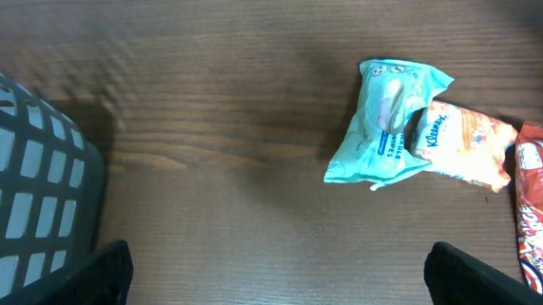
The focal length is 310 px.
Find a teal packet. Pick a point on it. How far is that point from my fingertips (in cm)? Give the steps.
Where the fingertips would meet: pixel (272, 259), depth ≈ 9.5 cm
Teal packet: pixel (372, 159), depth ≈ 22.6 cm
Forward = object depth − fingertip depth = 22.6 − 9.5 = 13.1 cm
Right of the fingertips ≈ 7.2 cm
Down from the fingertips ≈ -2.7 cm
Distance = √(forward² + right² + down²) = √(13.1² + 7.2² + (-2.7)²) = 15.2 cm
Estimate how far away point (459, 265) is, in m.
0.080
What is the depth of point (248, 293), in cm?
25.0
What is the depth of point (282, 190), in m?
0.268
